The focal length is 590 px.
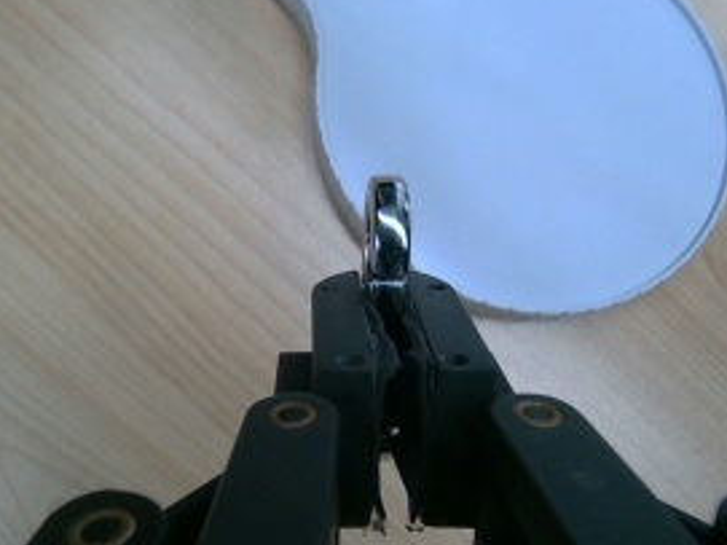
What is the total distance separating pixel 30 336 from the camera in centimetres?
20.1

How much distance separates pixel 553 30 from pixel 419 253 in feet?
0.370

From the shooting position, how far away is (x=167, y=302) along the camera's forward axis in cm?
21.0

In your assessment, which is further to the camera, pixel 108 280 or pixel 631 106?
pixel 631 106

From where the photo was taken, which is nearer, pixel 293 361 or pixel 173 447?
pixel 293 361

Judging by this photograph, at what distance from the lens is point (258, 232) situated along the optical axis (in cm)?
22.0

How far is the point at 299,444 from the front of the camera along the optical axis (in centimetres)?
6.6

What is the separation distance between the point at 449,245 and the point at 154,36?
14.5 centimetres

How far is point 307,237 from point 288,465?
16.4cm

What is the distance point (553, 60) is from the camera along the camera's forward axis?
24.1cm

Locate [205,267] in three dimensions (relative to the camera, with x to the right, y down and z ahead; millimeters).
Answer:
(-59, -2, 214)

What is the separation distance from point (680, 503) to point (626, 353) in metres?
0.058

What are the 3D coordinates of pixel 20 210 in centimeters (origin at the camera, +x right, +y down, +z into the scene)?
(-12.8, -2.3, 21.0)

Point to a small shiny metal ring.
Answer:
(384, 229)

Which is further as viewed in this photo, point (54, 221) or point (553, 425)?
point (54, 221)

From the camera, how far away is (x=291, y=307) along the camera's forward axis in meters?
0.216

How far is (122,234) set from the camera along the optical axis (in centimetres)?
21.3

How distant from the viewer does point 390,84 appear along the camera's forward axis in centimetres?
22.7
